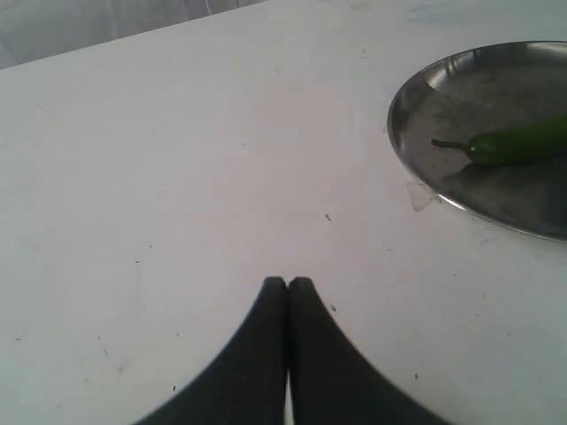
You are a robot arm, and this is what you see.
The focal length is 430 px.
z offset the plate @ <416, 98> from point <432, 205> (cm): 9
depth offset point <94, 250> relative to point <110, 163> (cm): -9
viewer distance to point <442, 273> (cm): 26
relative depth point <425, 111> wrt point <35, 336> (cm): 11
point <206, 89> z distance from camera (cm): 49
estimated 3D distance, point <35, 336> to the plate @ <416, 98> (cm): 34
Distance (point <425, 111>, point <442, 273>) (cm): 17
